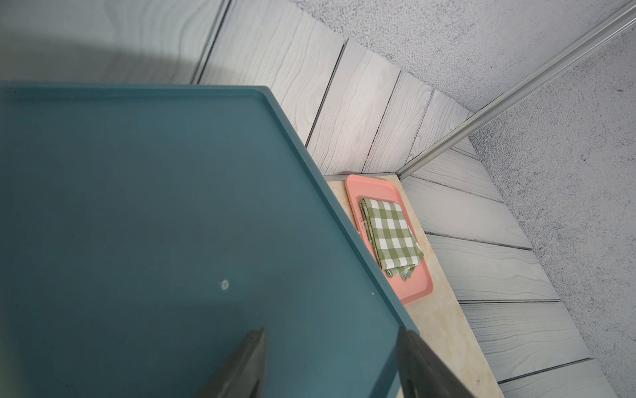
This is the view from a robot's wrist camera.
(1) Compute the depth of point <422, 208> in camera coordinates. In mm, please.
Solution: about 725 mm
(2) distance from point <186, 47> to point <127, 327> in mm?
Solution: about 214 mm
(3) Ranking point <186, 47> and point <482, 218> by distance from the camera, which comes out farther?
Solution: point <482, 218>
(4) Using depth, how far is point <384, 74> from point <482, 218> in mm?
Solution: about 497 mm
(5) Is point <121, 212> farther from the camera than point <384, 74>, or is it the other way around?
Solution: point <384, 74>
